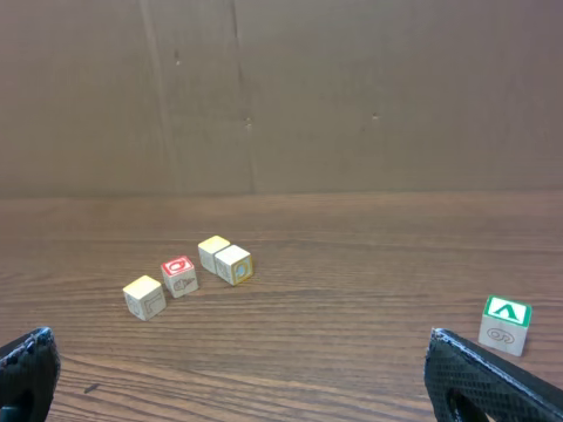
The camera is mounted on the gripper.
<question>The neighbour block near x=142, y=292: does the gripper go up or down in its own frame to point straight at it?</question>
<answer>down</answer>
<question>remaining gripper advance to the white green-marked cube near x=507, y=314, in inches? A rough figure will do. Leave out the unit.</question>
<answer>6</answer>
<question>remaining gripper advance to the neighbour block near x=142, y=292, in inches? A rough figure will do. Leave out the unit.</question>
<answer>9</answer>
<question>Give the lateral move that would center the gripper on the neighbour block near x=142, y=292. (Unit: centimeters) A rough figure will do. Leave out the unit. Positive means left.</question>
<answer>10</answer>
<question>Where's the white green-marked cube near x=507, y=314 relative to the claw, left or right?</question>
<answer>right</answer>
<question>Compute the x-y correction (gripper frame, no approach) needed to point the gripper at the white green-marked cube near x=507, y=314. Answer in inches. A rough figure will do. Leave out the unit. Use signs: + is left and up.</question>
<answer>(-8, -5)</answer>
